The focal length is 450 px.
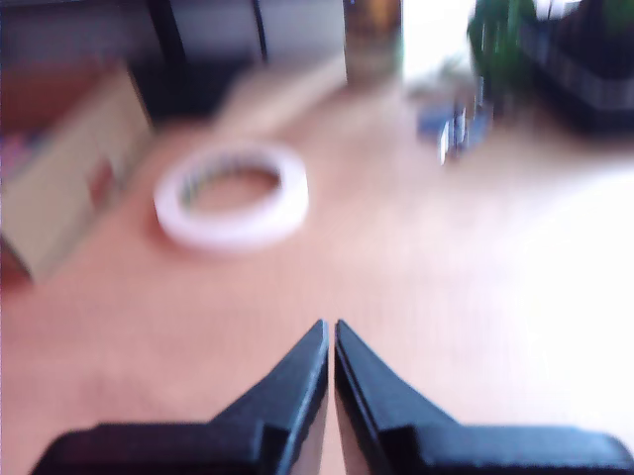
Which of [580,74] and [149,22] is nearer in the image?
[580,74]

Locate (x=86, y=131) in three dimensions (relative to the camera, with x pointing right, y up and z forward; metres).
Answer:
(-0.180, 0.082, 0.346)

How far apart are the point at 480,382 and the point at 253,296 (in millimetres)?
135

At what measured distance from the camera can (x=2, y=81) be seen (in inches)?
16.61

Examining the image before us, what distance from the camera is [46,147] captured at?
307 mm

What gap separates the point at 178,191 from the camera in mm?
349

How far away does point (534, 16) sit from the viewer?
1.384 feet

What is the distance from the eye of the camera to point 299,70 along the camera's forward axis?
524mm

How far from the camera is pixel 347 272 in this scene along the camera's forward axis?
28.0cm

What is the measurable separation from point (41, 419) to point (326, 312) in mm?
154

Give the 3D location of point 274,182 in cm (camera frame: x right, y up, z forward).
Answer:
(-3.8, 4.4, 36.0)

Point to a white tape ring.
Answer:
(233, 198)

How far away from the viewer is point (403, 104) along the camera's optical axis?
1.438 feet

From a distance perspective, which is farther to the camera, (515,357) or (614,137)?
(614,137)

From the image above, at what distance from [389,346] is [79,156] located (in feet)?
0.877

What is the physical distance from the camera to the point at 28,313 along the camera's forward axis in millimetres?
281

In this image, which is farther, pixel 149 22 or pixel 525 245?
pixel 149 22
